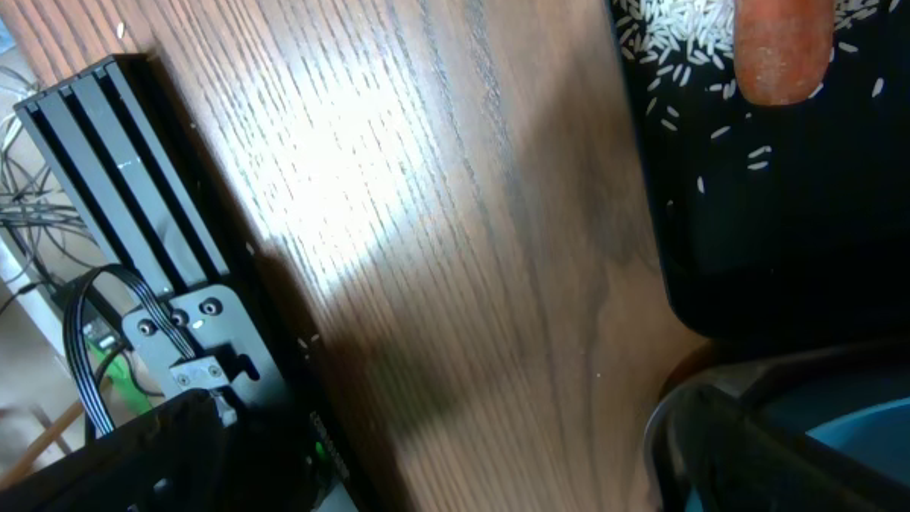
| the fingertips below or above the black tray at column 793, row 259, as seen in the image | below |
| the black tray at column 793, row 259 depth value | 208 mm |
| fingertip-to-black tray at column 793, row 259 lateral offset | right 149 mm |
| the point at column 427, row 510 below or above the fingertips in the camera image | below |
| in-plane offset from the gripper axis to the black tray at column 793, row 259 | right 149 mm; down 27 mm |
